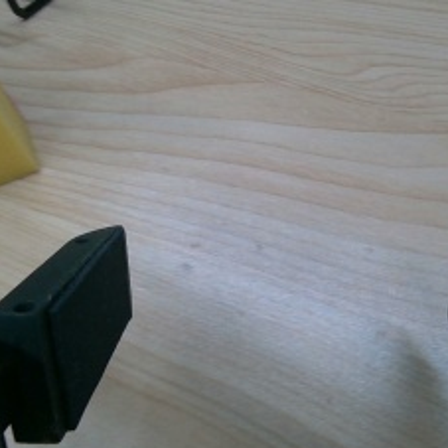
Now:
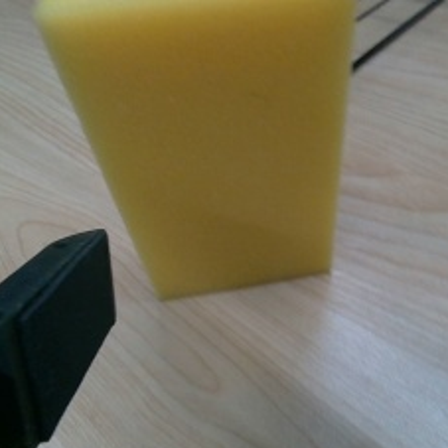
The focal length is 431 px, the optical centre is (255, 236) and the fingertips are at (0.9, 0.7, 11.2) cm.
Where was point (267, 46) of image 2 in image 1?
out of view
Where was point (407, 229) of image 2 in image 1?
[129, 113]
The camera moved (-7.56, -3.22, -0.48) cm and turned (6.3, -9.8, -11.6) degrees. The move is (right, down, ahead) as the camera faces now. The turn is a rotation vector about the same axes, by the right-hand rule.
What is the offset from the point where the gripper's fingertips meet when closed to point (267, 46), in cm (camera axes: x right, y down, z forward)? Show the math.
In image 1: out of view, so can't triangulate
Depth: about 9.7 cm
Right of the camera = (x - centre x) * depth / focal length = (267 - 255) * 9.7 / 431 = 0.3 cm
Down from the camera = (y - centre y) * depth / focal length = (46 - 236) * 9.7 / 431 = -4.3 cm
From the fingertips = (right, down, depth) - fingertips = (0.3, -4.3, 9.7) - (0.9, 0.7, 11.2) = (-0.6, -5.0, -1.5) cm
Would the fingertips close on that exact spot? no
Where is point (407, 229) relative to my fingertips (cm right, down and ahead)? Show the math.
In image 1: (129, 113)
Lens distortion: small
Without the rotation = (129, 113) rotated by (-6.3, 9.8, 11.6) degrees = (229, 151)
Parallax in x = 229 - 407 = -178 px
Pixels from centre = 229 - 255 = -26 px
Depth = (focal length * move right - pixels from centre * move ahead) / parallax = (431 * (-7.56) - (-26) * (-0.48)) / (-178) = (-3258.36 - 12.48) / (-178) = -3270.84 / (-178) = 18.4 cm
Right of the camera = (x - centre x) * depth / focal length = (407 - 255) * 18.4 / 431 = 6.5 cm
Down from the camera = (y - centre y) * depth / focal length = (229 - 236) * 18.4 / 431 = -0.3 cm
From the fingertips = (right, down, depth) - fingertips = (6.5, -0.3, 18.4) - (0.9, 0.7, 11.2) = (5.6, -1.0, 7.2) cm
Would the fingertips close on that exact spot? no
